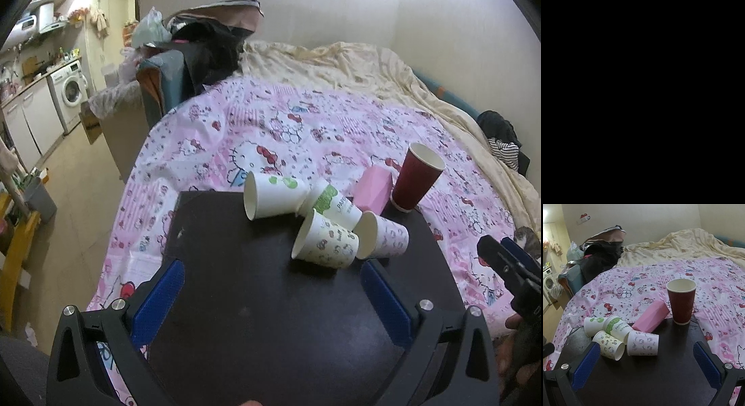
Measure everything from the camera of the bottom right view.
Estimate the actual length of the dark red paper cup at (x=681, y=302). 14.6 centimetres
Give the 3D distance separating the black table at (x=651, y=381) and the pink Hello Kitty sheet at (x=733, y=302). 41.8 centimetres
